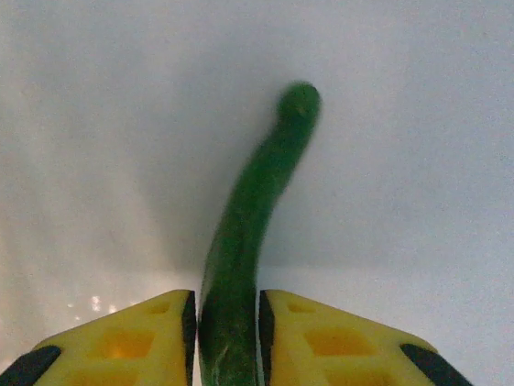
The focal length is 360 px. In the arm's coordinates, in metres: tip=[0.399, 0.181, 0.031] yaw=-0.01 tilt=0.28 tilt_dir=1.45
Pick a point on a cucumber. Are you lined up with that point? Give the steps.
Cucumber: pixel (227, 341)
Spot straight below the gripper: (227, 308)
Error right in the picture ≈ -0.001 m
Error up in the picture ≈ -0.002 m
Picture right, in the arm's axes = (cos(yaw), sin(yaw)) = (cos(-0.01), sin(-0.01)) = (1.000, -0.010)
Picture up, in the arm's axes = (-sin(yaw), cos(yaw)) = (0.010, 1.000)
Move = error right × picture right + error up × picture up = -0.001 × (1.000, -0.010) + (-0.002) × (0.010, 1.000) = (-0.001, -0.002) m
Target = tip + move = (0.399, 0.181) + (-0.001, -0.002) = (0.398, 0.179) m
Distance to move = √((-0.001)² + (-0.002)²) = 0.002 m
Lined up (within 0.02 m)? 0.002 < 0.02, so yes
